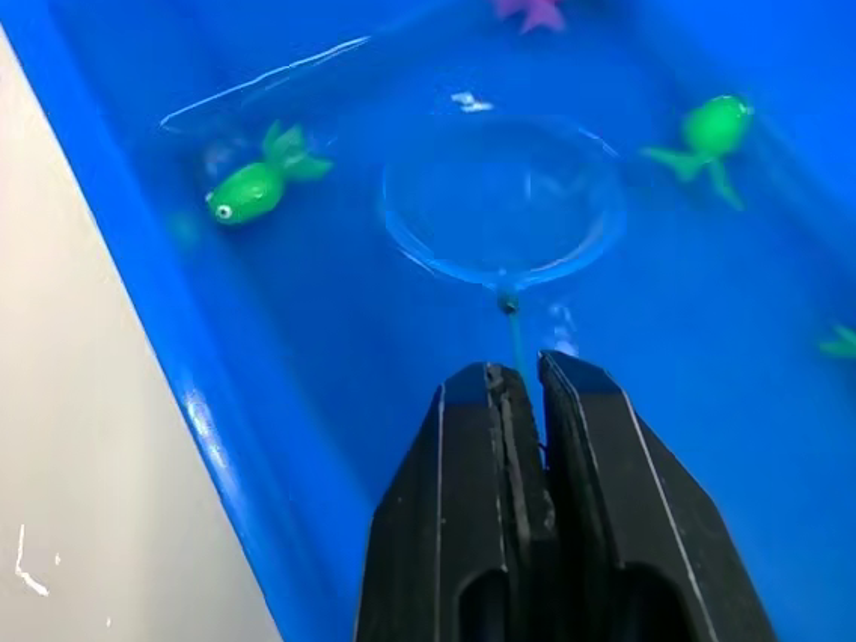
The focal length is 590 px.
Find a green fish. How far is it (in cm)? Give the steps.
Pixel: (715, 128)
Edges: (692, 179), (732, 97)
Span in the image = sqrt((732 - 692)^2 + (179 - 97)^2) = 91 px
Real span ≈ 2.7 cm
Depth = focal length * real span / span in the image = 590 * 2.7 / 91 = 17.5 cm
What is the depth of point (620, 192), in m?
0.18
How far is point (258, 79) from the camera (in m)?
0.19
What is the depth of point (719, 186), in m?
0.18
